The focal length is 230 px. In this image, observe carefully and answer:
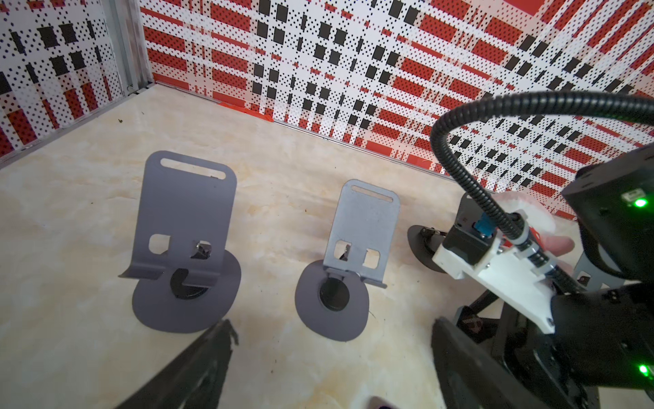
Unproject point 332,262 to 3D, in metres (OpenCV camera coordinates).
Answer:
(0.000, 0.051, 0.205)

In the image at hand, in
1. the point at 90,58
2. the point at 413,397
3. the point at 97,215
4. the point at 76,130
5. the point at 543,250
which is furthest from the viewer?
the point at 90,58

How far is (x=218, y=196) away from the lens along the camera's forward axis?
0.562 ft

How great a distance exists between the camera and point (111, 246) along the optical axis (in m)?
0.218

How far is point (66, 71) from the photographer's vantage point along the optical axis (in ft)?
1.128

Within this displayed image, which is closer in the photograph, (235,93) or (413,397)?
(413,397)

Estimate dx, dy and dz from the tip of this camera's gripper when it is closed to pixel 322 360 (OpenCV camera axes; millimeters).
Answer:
(-9, 84, 115)

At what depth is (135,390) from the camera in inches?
6.30

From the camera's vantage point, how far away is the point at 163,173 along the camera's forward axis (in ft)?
0.523

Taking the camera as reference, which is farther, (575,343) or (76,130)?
(76,130)

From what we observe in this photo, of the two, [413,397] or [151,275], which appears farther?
[413,397]

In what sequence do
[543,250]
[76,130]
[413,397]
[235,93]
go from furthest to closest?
[235,93] → [76,130] → [413,397] → [543,250]

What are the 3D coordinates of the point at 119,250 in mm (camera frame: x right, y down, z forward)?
(-201, 43, 217)

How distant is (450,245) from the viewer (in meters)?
0.202

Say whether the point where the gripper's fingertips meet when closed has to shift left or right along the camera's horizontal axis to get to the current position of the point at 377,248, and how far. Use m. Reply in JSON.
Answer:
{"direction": "right", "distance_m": 0.043}

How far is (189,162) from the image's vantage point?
0.163m

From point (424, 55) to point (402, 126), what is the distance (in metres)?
0.142

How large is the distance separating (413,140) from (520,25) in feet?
0.856

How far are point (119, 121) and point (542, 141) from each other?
851 mm

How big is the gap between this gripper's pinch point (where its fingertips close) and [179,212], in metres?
0.138

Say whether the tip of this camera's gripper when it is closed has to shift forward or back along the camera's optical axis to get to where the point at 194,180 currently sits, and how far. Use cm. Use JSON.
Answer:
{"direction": "forward", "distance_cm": 7.1}

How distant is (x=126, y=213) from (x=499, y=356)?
36.4 centimetres

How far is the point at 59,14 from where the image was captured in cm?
31.8

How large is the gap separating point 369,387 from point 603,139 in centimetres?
75.5

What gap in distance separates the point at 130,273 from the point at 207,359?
128 mm

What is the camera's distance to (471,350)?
0.246 feet

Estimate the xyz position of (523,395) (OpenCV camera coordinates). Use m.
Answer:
(0.049, 0.046, 0.058)
